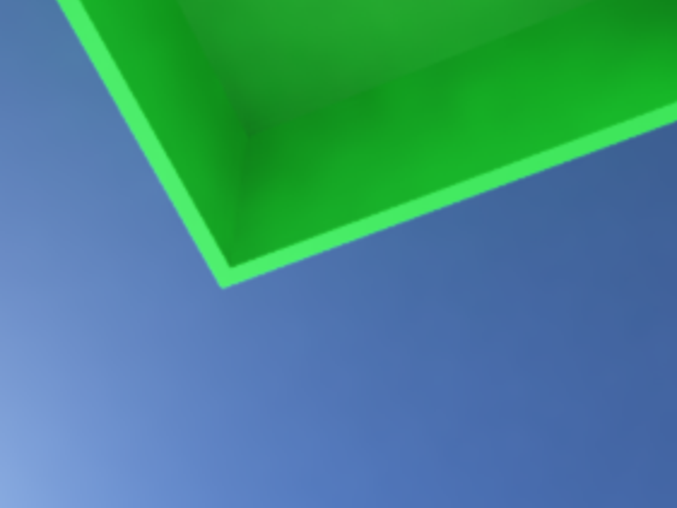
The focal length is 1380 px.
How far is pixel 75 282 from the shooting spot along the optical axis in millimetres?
393

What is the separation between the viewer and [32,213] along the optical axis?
15.01 inches

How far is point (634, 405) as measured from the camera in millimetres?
415

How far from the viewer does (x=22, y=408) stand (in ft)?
1.367

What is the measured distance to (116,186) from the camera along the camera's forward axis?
0.377 m

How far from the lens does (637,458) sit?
425 millimetres
